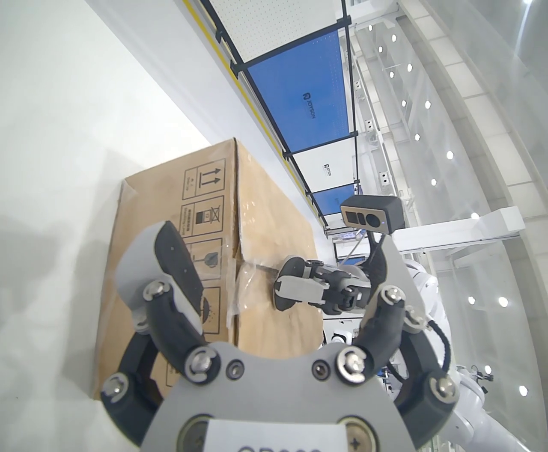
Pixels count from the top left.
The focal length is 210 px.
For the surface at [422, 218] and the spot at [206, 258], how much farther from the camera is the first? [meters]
6.81
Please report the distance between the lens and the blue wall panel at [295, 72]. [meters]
2.09
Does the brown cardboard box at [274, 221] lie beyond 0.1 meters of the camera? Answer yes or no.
Yes
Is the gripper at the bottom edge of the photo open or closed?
Open
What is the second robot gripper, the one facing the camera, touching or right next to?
The cardboard box
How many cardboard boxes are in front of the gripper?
One
